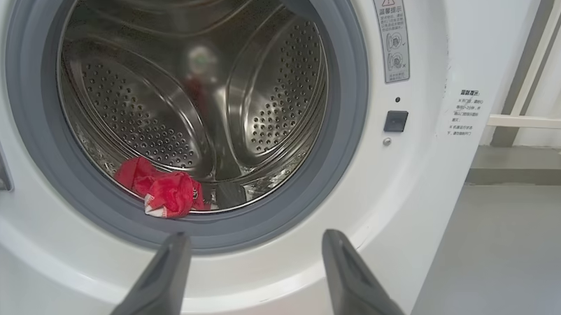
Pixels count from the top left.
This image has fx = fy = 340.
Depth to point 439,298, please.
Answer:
32.0 inches
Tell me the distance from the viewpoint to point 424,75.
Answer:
14.6 inches
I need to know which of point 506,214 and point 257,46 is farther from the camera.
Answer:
point 506,214
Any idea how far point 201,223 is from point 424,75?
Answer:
12.0 inches
